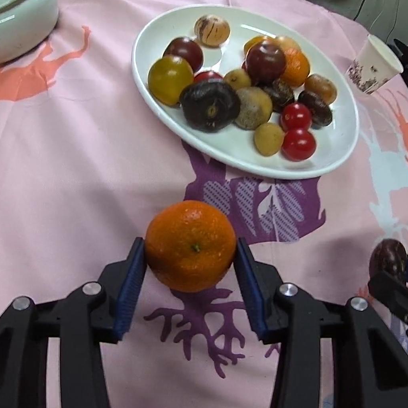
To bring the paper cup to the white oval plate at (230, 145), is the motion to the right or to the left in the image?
left
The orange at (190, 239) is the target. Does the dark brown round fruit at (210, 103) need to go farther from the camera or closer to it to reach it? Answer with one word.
closer
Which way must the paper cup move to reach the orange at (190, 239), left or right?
left
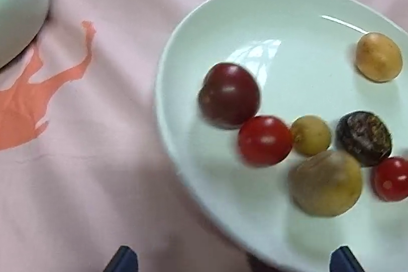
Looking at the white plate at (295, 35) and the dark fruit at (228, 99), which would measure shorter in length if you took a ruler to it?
the dark fruit
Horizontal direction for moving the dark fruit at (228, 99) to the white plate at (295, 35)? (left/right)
right
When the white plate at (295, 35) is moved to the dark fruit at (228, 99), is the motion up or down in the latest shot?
down
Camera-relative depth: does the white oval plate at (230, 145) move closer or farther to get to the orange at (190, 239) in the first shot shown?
closer
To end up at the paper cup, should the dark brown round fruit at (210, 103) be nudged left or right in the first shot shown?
right
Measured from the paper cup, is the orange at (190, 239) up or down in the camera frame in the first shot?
down
